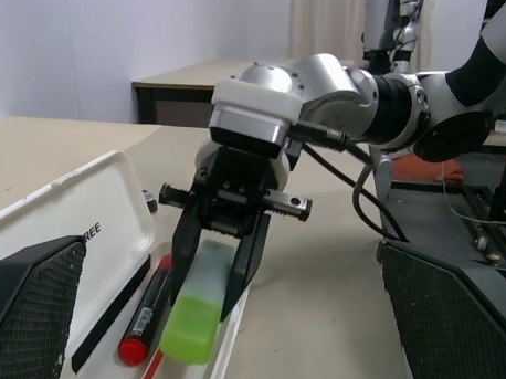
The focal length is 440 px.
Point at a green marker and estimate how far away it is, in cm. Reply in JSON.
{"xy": [194, 316], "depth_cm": 24.6}
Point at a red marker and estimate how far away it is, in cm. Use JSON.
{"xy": [146, 311], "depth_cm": 28.4}
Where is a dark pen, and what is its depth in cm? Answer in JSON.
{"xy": [109, 314], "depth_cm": 29.0}
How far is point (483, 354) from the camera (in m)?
0.066
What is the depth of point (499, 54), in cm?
33.5
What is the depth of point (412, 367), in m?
0.089
